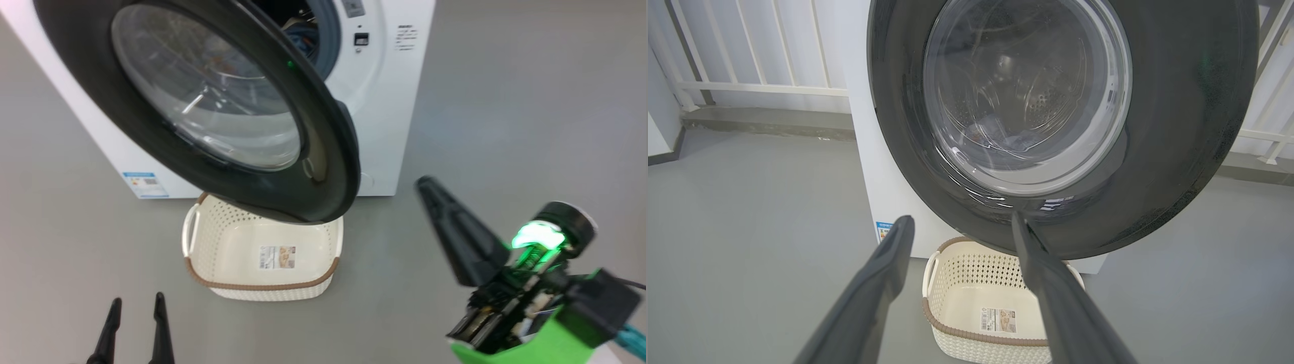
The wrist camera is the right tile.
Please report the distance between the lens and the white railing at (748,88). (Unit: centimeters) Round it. 114 centimeters
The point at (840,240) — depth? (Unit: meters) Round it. 0.70 meters
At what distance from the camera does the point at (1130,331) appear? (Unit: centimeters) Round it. 52 centimeters
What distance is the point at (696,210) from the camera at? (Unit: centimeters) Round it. 77 centimeters
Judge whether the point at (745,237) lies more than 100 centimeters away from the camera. no
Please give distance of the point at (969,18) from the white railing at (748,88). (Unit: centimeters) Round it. 131 centimeters
